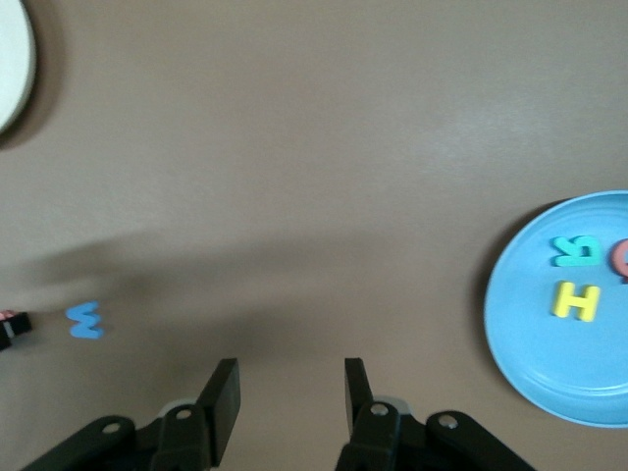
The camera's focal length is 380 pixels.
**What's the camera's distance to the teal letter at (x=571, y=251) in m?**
0.320

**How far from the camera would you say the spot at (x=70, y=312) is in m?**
0.391

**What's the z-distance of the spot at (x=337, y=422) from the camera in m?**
0.372

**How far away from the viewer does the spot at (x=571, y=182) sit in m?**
0.322

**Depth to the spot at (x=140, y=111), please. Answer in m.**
0.365

